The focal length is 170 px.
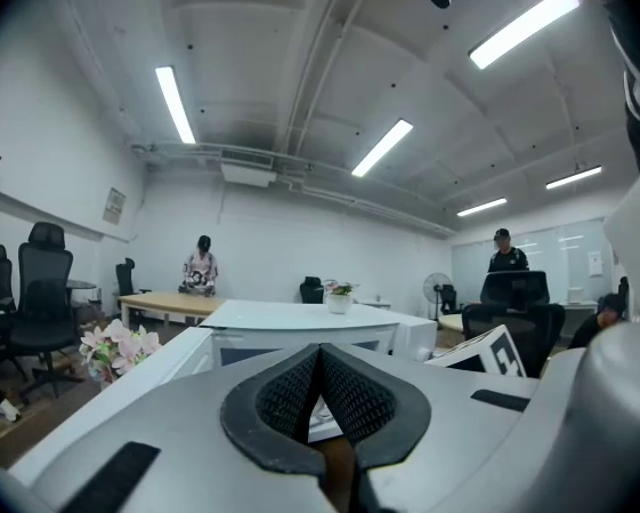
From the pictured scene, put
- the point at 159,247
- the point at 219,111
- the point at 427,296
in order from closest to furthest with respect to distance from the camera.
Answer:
the point at 219,111
the point at 159,247
the point at 427,296

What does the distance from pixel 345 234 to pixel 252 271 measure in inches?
85.62

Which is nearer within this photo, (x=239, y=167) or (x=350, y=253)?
(x=239, y=167)

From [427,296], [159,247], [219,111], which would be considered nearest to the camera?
[219,111]

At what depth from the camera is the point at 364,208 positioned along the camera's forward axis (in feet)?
12.660

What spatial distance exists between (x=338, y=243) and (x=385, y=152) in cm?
213.4

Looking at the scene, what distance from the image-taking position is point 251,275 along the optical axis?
321.5cm

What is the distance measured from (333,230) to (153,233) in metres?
3.876

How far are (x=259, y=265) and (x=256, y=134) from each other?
2.495 m

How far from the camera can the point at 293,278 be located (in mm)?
3472

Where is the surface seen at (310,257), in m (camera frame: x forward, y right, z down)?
(3.630, -0.192, 0.024)

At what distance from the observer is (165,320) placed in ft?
5.908

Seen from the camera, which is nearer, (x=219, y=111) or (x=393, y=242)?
(x=219, y=111)

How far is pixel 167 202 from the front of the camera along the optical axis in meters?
2.782

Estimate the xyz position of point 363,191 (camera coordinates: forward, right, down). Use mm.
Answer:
(4158, 1096, -1642)

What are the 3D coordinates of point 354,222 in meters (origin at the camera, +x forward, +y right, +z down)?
(4.062, 0.821, -0.822)

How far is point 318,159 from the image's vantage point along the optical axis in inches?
138.29

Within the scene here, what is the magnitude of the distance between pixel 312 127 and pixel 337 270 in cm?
286.7

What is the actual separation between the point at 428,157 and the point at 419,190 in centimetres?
141.1

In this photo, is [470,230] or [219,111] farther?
[470,230]

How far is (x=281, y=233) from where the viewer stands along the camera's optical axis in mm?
3491

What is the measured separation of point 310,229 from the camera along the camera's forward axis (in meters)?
3.701

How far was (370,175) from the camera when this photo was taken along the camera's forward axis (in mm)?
4009
